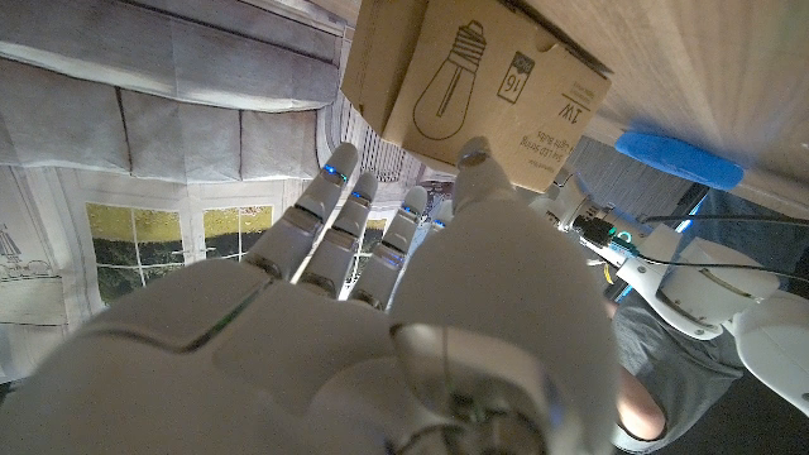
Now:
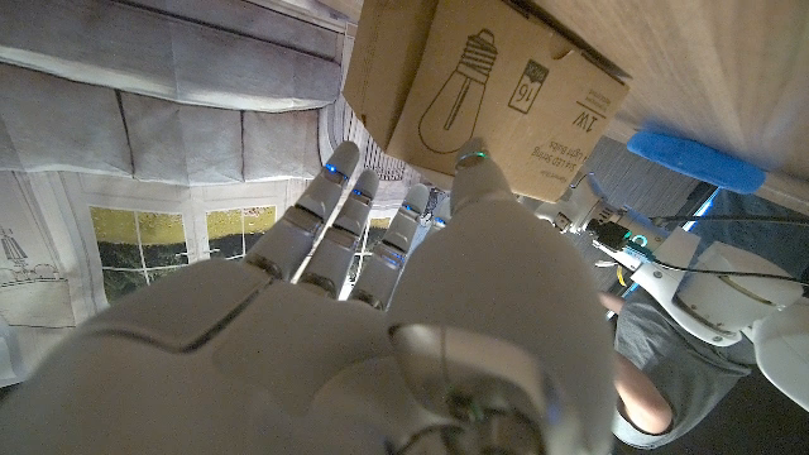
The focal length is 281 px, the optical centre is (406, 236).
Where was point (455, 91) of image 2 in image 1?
[447, 79]
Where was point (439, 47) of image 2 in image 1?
[432, 36]
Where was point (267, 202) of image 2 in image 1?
[264, 202]
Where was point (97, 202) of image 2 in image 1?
[94, 199]
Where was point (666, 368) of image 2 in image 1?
[660, 372]
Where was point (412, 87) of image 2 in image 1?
[407, 74]
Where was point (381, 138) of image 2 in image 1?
[377, 124]
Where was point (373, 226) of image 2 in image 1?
[369, 228]
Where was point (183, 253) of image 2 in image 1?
[179, 251]
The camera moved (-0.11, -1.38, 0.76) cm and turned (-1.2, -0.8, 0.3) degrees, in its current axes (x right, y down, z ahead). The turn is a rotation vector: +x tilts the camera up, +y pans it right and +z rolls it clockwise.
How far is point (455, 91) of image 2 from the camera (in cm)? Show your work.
Match in image 1: (447, 79)
Lens distortion: small, but non-square pixels can throw off triangulation
Depth by eye ≈ 14.3 cm
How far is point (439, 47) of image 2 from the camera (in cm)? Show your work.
Match in image 1: (432, 36)
Lens distortion: small, but non-square pixels can throw off triangulation
Depth by eye ≈ 13.0 cm
